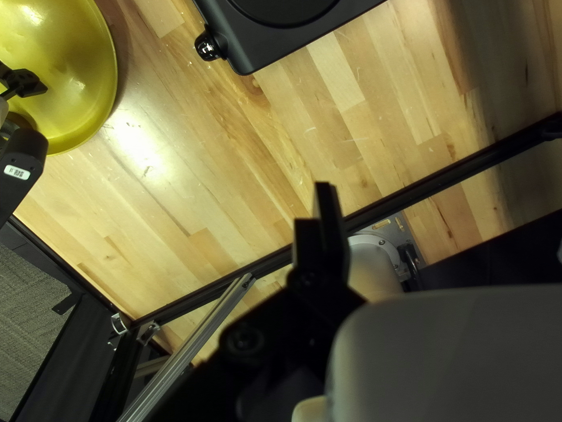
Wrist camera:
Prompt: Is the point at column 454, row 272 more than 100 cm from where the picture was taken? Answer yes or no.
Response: no

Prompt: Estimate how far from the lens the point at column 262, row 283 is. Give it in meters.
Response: 0.676 m

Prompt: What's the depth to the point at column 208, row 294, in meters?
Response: 0.665 m

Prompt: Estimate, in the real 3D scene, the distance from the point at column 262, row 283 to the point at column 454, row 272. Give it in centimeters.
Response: 31.2 cm

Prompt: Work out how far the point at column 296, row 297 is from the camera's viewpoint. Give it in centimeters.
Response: 9.9 cm

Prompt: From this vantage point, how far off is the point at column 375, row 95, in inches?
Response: 20.5 in

